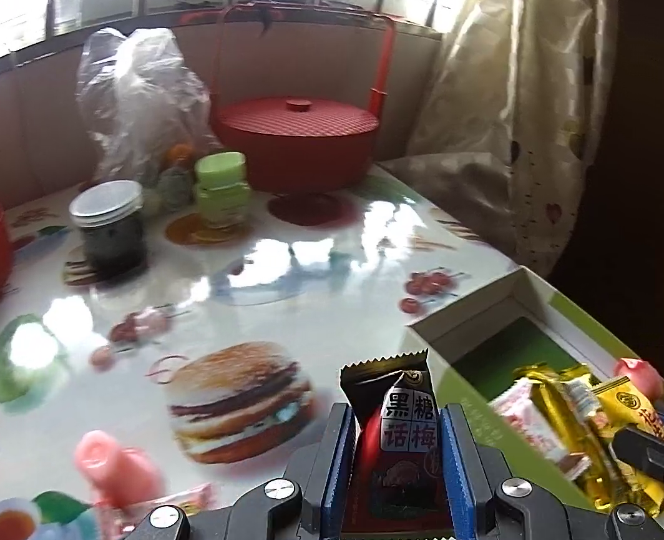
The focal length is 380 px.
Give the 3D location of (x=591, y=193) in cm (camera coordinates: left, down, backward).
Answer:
(-63.8, -21.5, -79.6)

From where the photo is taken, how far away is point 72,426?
19.2 centimetres

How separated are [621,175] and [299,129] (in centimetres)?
77.8

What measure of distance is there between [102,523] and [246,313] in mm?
182

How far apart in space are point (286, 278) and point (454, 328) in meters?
0.14

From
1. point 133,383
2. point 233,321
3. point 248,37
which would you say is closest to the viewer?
point 133,383

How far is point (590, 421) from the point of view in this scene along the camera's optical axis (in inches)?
7.93

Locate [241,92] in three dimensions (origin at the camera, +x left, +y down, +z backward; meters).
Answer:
(0.147, -0.277, -0.544)

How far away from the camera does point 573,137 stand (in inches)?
22.84

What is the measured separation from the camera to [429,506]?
0.303ft

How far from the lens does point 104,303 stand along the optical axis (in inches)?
11.06

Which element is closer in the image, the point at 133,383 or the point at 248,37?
the point at 133,383

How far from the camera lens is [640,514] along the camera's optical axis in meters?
0.05

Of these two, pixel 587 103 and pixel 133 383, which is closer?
pixel 133 383

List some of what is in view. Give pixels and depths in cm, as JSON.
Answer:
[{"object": "green jar", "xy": [221, 190], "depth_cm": 35.8}, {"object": "green-and-white snack box", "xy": [520, 289], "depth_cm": 31.2}, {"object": "plastic bag", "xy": [140, 99], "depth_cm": 34.1}, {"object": "red lidded basket", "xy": [296, 143], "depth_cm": 41.4}, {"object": "dark jar", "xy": [108, 230], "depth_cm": 30.1}, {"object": "pink-wrapped candy", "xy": [182, 499], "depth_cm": 15.7}]

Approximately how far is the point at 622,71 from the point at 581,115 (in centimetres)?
26.6

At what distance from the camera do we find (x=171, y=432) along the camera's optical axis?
201 mm

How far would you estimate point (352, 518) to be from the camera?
0.309ft
